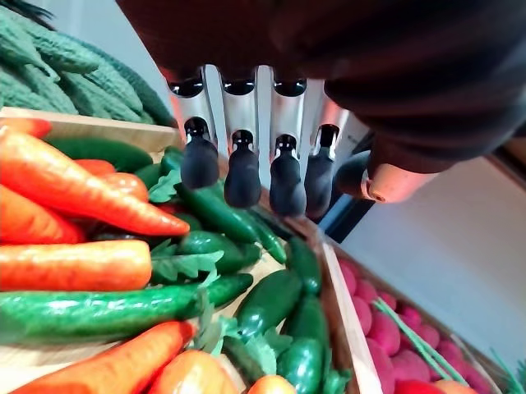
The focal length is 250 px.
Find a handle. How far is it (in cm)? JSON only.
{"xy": [318, 176], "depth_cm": 13.2}
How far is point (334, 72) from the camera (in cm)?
6.0
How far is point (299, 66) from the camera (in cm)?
6.4
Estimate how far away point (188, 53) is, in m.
0.079
